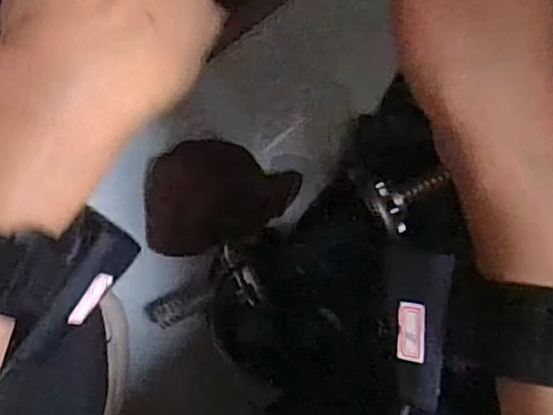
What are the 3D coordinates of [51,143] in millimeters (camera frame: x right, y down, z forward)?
(-78, -22, 207)

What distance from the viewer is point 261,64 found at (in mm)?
626

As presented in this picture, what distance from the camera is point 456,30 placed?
9.12 inches

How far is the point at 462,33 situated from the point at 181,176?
1.459 feet

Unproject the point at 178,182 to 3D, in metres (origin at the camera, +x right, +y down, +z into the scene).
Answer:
(-0.104, -0.026, 0.642)

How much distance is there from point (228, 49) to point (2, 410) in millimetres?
414

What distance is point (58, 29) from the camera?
21.1cm

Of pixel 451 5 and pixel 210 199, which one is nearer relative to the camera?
pixel 451 5

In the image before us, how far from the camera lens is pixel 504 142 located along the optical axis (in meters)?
0.23

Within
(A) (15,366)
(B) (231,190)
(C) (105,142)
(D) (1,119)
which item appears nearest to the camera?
(D) (1,119)

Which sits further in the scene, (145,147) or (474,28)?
(145,147)

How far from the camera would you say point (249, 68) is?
0.63 m

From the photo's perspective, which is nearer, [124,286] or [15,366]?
[15,366]

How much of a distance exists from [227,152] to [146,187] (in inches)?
3.79

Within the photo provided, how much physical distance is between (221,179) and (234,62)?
0.12 m

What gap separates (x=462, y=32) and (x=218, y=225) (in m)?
0.43

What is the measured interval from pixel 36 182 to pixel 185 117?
44.2 centimetres

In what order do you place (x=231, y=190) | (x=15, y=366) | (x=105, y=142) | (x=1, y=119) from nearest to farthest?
(x=1, y=119)
(x=105, y=142)
(x=15, y=366)
(x=231, y=190)

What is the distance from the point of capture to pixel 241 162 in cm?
63.0

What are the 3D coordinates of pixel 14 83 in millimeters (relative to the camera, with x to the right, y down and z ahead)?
(-89, -42, 200)

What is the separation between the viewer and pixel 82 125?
0.21 meters

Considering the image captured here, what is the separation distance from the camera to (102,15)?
0.716 feet

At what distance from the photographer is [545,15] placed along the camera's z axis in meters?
0.25
